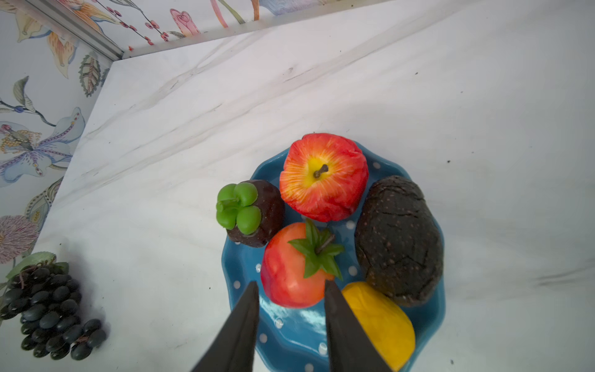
> Say whether the arm needs to shift left or right to align with the lemon at pixel (385, 322).
right
> In your own frame, how far and which ways do you need to move to touch the red apple at pixel (323, 180), in cm? Roughly is fine.
2 cm right, 2 cm up, 6 cm forward
> How much reach is still needed along the approach axis to get level with the blue dotted fruit bowl at pixel (292, 329), in cm? Roughly is fine.
5 cm
